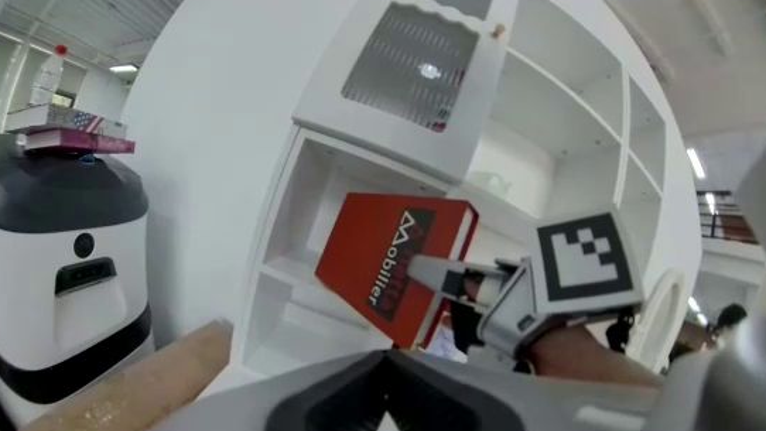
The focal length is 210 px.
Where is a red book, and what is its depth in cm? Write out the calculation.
Location: (390, 259)
Edges: (367, 319), (418, 195)
Apparent size = √((418 − 367)² + (319 − 195)²) = 134 px
True size ≈ 16.8 cm
Distance from the camera = focal length × true size ÷ apparent size = 210 × 16.8 ÷ 134 = 26.3 cm
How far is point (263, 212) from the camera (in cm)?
34.0
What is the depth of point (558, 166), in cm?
54.6
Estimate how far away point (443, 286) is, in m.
0.172
